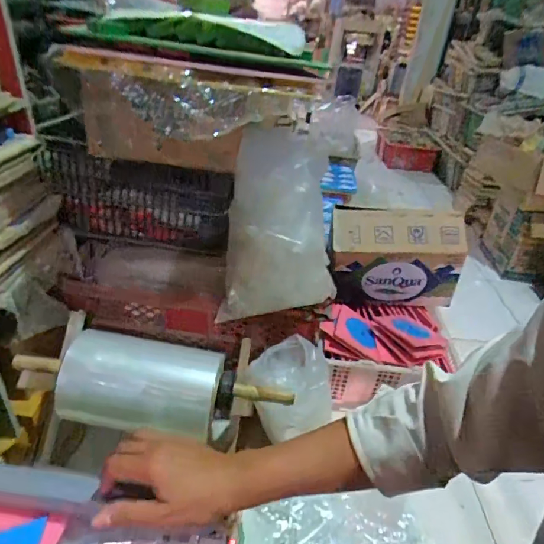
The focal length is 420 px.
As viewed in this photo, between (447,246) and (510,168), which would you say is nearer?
(447,246)

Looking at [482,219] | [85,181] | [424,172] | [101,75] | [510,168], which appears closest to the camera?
[101,75]

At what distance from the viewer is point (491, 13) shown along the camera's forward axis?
7.519 ft

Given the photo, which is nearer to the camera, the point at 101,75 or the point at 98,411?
the point at 101,75

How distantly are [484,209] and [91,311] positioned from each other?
6.186 ft

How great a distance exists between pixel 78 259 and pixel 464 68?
239.8cm

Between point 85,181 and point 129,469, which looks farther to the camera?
point 85,181

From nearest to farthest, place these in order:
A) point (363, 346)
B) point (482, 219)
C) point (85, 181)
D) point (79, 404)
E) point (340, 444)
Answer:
point (340, 444) → point (79, 404) → point (85, 181) → point (363, 346) → point (482, 219)

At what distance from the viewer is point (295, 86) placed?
65.4 centimetres

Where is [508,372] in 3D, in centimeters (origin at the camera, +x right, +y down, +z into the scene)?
(16.5, 7.0, 28.6)

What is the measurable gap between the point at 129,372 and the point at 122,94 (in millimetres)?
473

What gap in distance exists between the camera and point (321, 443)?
1.256 ft

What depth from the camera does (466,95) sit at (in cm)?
249.0

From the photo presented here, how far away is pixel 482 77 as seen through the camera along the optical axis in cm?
235.4

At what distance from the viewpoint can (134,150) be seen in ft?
2.579

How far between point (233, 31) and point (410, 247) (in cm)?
69.6

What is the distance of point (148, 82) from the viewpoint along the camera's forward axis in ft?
2.016

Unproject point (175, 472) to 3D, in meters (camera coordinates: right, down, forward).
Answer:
(-0.086, 0.178, 0.365)

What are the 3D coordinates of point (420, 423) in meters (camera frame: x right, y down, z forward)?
(0.125, 0.128, 0.346)

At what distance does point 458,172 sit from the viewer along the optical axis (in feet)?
8.563

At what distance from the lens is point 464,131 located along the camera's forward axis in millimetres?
2595

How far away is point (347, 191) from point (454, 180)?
96.5cm

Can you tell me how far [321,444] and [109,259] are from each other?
0.774m
